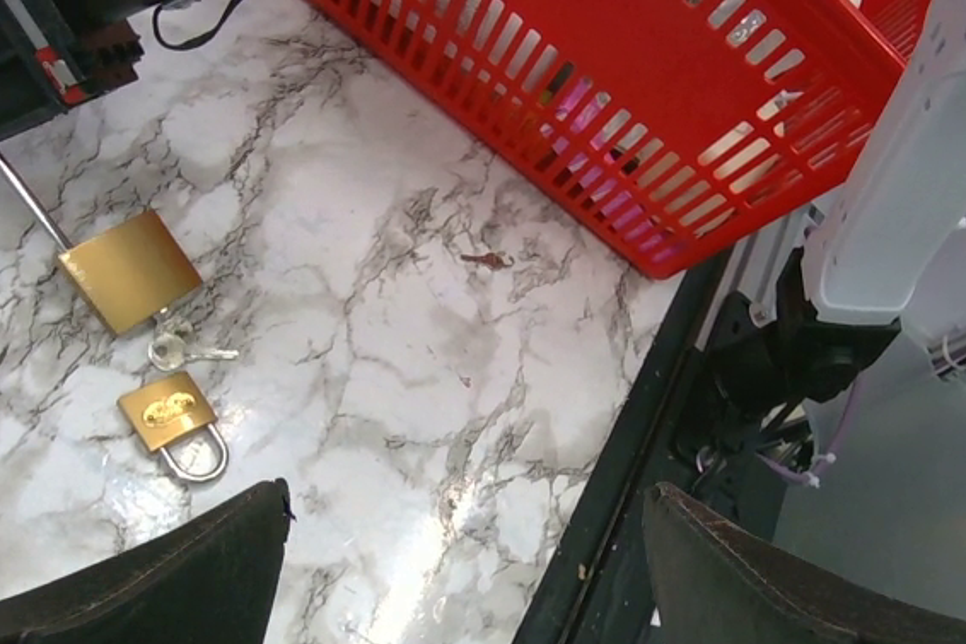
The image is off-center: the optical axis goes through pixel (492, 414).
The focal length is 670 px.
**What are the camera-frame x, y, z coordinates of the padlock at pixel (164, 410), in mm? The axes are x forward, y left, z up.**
[333, 164, 2]

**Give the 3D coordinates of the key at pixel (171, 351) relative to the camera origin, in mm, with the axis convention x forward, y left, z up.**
[357, 172, 34]

